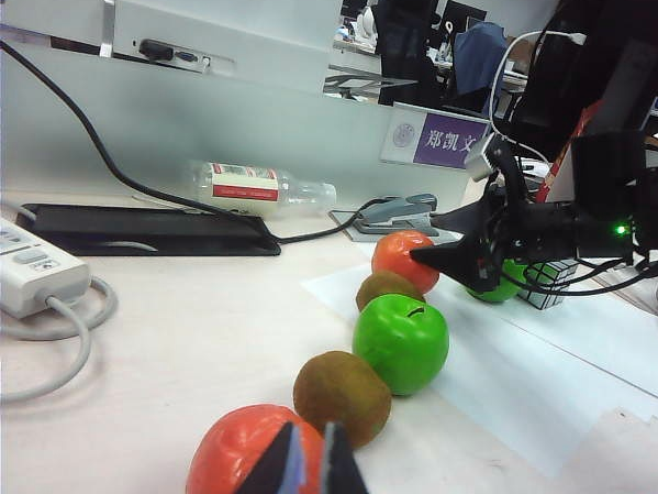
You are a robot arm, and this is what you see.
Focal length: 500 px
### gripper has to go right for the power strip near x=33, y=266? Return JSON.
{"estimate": false}

